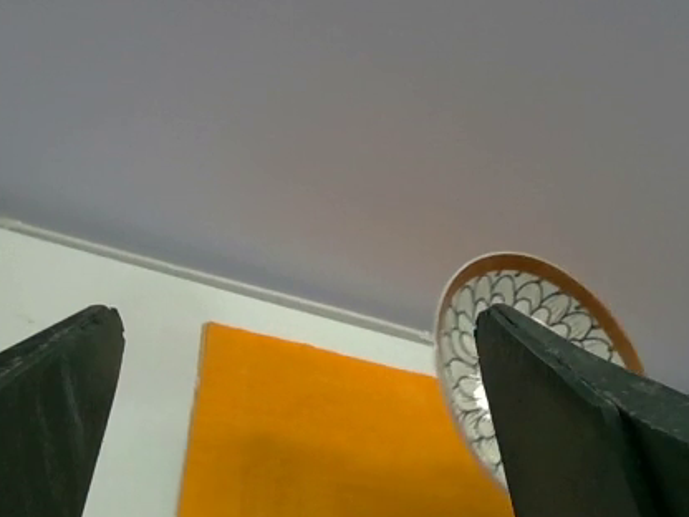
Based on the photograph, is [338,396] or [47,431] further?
[338,396]

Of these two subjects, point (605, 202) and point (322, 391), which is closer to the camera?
point (322, 391)

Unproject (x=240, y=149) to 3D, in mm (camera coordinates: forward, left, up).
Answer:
(718, 116, 121)

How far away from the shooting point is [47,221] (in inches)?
29.62

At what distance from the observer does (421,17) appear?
2.121ft

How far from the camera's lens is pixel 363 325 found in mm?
829

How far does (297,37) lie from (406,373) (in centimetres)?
39.9

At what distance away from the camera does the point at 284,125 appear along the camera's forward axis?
704 mm

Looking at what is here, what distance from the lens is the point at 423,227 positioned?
0.790 m

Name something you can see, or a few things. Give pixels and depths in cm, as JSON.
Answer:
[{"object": "patterned plate", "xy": [519, 289], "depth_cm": 52.4}, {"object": "pale violet wall", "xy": [370, 57], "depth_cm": 66.7}, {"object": "white table", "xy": [7, 277], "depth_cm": 64.7}, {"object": "orange mat", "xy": [305, 469], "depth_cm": 59.9}]

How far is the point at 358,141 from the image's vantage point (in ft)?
2.362

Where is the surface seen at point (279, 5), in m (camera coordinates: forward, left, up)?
(0.631, 0.065, 0.249)

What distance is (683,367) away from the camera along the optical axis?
0.950m

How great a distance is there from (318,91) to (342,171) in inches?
3.88

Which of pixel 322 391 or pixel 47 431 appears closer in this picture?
pixel 47 431

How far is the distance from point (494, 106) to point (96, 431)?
0.643 metres

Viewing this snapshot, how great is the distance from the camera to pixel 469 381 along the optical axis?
450 mm

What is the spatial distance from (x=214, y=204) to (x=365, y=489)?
0.359m
